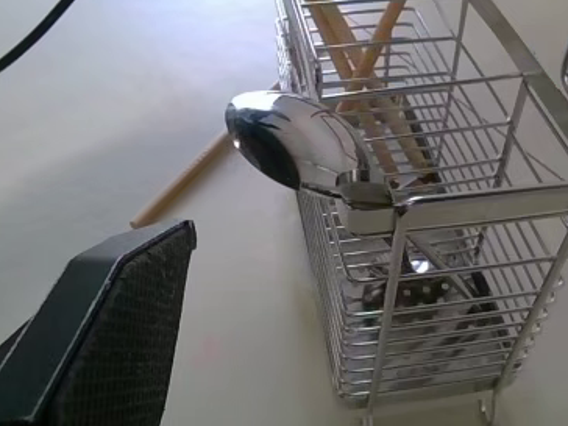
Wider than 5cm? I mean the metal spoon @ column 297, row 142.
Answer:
no
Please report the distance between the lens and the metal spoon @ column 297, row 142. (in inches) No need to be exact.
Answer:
7
